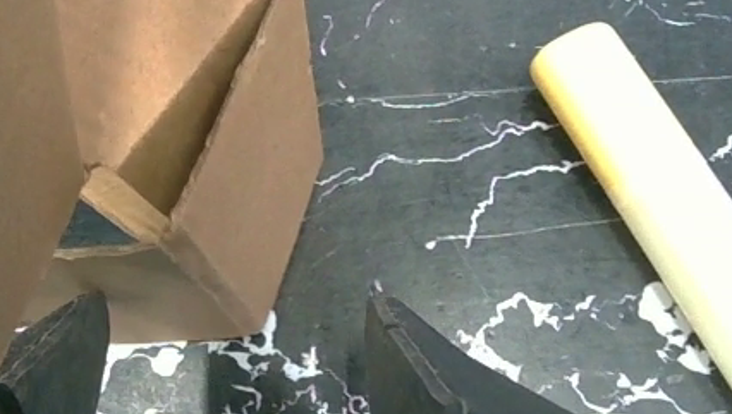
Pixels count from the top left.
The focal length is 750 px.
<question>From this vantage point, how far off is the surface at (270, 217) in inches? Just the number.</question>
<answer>6.4</answer>
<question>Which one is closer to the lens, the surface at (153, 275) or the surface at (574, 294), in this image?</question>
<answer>surface at (153, 275)</answer>
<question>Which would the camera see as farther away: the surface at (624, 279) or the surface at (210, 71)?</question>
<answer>surface at (624, 279)</answer>
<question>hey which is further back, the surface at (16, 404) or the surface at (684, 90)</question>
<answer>surface at (684, 90)</answer>
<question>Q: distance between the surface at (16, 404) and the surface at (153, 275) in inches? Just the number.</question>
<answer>2.2</answer>
